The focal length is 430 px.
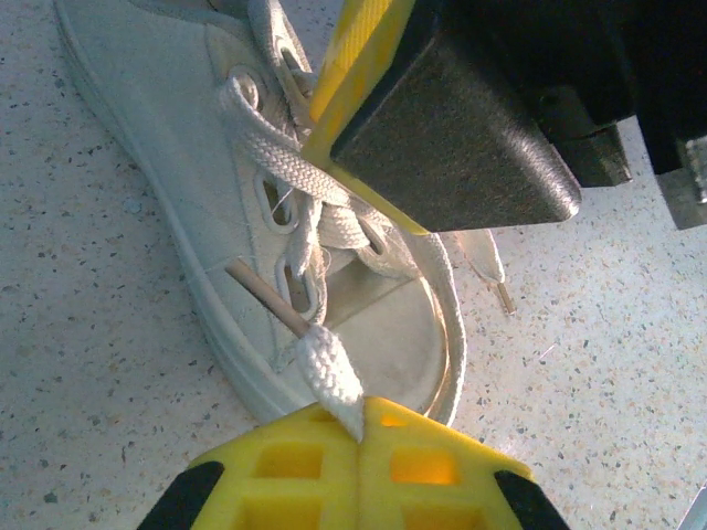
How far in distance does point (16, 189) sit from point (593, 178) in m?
0.214

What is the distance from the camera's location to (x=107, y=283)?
178 mm

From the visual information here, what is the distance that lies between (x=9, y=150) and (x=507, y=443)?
0.862 feet

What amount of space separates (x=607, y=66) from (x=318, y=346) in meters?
0.065

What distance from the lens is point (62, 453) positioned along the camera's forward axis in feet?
0.506

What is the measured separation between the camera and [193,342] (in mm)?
180

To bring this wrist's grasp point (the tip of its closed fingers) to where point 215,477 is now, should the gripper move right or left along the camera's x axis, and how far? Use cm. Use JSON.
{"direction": "left", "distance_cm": 2.1}

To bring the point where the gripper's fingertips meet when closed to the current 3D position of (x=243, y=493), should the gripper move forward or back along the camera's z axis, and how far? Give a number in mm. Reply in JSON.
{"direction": "back", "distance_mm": 35}

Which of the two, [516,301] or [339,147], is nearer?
[339,147]

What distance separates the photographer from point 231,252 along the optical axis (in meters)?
0.147

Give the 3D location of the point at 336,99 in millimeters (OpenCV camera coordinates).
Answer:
(-4, -38, 99)

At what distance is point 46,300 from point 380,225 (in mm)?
136

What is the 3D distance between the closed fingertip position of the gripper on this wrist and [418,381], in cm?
6.1

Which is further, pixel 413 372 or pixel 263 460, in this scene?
pixel 413 372

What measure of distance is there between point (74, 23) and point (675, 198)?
0.196 metres

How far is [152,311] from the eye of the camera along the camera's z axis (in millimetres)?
180

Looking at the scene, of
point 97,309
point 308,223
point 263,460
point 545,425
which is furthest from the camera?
point 545,425

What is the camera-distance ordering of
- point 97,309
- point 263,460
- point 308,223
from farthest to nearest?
point 97,309, point 308,223, point 263,460

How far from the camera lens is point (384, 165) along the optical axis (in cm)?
8.7

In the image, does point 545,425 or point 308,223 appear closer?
point 308,223

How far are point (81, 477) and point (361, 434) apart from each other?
0.137 meters

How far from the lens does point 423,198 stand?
96 millimetres

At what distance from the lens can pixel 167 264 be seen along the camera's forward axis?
18.8 cm

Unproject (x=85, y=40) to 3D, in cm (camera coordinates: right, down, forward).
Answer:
(-9.8, -8.2, 15.6)

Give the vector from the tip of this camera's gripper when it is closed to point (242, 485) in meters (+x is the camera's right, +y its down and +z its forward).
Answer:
(-0.017, -0.004, -0.034)

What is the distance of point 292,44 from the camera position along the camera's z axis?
0.146m

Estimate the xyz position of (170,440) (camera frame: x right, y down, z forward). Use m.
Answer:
(-0.071, 0.068, 0.166)
